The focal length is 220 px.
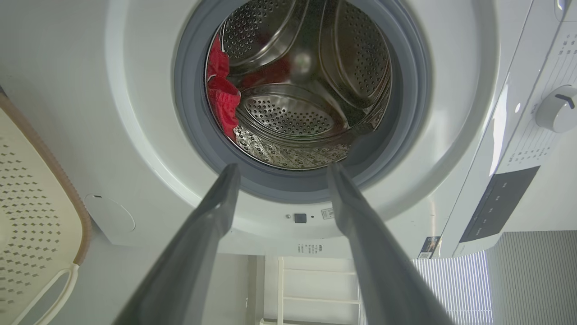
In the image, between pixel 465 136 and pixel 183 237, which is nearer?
pixel 183 237

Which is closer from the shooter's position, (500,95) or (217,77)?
(500,95)

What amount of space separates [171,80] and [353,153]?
1.018 ft

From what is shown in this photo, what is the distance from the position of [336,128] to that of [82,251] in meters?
0.674

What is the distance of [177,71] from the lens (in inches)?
11.72

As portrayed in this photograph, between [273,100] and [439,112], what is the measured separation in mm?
502

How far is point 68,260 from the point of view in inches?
12.64

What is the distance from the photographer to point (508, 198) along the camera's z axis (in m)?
0.347

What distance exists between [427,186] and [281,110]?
0.495 m

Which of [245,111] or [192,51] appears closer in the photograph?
[192,51]

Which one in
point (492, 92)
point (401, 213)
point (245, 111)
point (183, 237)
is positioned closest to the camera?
point (183, 237)

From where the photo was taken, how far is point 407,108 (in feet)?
0.956

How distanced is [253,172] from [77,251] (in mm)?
298

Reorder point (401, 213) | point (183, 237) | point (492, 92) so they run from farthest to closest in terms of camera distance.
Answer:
point (401, 213) > point (492, 92) > point (183, 237)

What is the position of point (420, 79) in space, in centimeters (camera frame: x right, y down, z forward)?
(16.6, -9.6, 27.2)

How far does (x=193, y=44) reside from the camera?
278 mm

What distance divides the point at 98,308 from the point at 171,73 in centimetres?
58.0

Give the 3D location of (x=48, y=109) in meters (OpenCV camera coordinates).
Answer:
(-0.373, -0.076, 0.329)

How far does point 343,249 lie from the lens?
42.6 centimetres

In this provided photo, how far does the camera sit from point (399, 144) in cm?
31.8

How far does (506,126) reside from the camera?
278 millimetres

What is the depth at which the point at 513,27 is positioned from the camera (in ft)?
0.727

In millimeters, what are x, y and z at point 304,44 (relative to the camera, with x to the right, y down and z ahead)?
(47, -311, 608)
